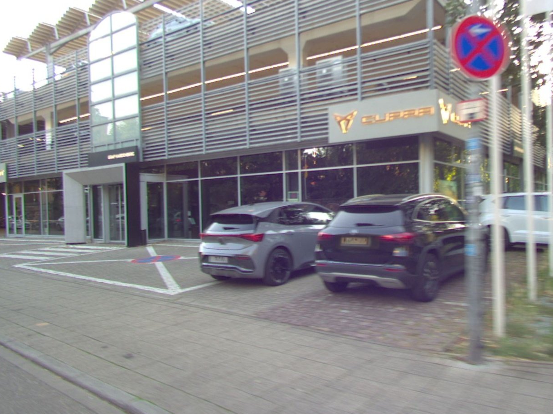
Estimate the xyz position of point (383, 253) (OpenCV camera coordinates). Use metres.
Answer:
(1.52, 0.64, 6.27)

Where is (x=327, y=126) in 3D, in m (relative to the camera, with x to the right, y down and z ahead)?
(1.46, -2.24, 12.93)

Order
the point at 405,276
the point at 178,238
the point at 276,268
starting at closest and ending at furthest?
1. the point at 405,276
2. the point at 276,268
3. the point at 178,238

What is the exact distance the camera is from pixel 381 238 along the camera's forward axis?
20.6ft

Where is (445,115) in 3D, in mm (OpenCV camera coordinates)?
(4273, -2260, 11082)

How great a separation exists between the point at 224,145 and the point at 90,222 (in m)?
7.68

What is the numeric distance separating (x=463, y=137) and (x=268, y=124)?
19.4ft

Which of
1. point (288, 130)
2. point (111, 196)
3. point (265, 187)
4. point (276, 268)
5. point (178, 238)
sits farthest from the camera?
point (265, 187)

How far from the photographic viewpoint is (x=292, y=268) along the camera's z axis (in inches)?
346

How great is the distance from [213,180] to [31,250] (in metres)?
8.63

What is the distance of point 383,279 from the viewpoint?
6.22m

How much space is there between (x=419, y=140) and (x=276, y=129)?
441 cm

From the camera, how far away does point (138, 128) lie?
60.4ft

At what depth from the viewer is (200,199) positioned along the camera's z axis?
17702 mm

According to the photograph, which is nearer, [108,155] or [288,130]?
[288,130]

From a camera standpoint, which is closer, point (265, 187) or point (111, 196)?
point (111, 196)

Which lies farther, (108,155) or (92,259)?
(108,155)

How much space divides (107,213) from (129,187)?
310cm

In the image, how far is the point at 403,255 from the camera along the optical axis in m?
6.06

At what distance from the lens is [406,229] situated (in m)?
6.29

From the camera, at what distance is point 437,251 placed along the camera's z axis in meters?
6.77

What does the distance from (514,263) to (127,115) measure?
15.5 meters

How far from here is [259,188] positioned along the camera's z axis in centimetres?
3716
